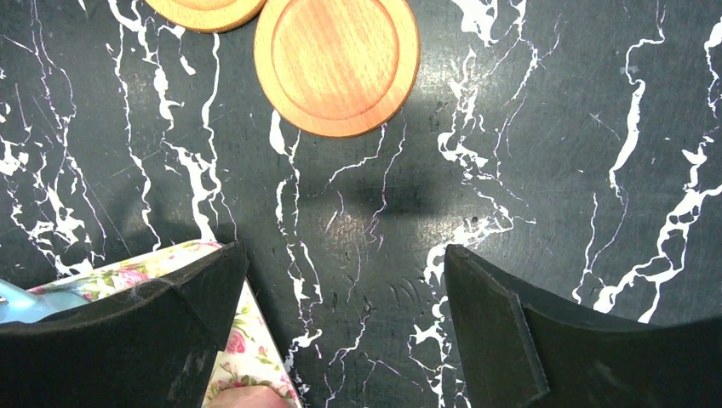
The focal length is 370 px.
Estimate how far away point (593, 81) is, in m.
0.196
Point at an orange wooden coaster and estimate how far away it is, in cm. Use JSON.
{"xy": [335, 46], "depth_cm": 19.8}
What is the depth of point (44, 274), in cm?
25.8
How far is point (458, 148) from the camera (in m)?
0.212
